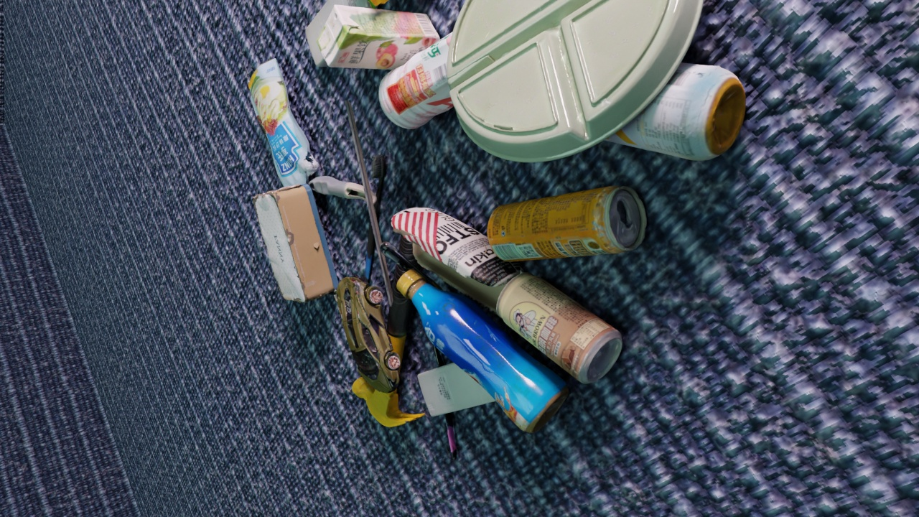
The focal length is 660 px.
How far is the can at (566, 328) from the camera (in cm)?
62.9
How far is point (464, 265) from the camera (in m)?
0.674
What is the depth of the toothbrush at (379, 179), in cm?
87.1
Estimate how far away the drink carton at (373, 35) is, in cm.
70.5
